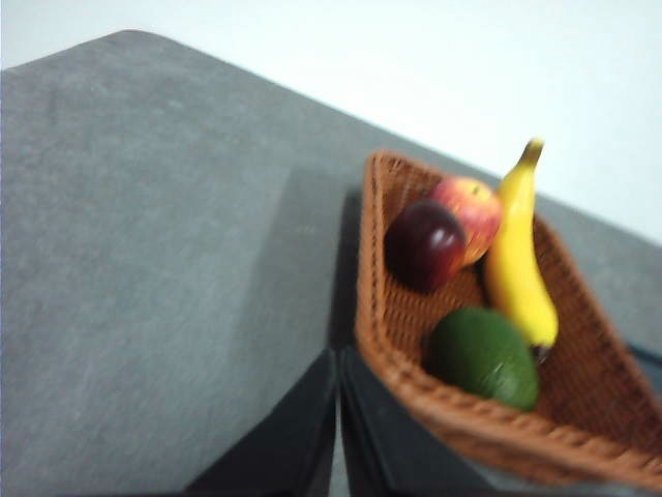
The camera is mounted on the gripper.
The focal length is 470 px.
the red apple left-right offset from the gripper axis (mm; count right as positive): +106
TCP aim correction toward the brown wicker basket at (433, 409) (mm; count right and up as positive): (+43, -74)
the yellow banana camera depth (mm): 385
the dark green avocado side relative to gripper (left/right): right
the yellow banana lateral position vs fingertips (mm; positive means right): +147
depth at the dark maroon fruit (mm): 343
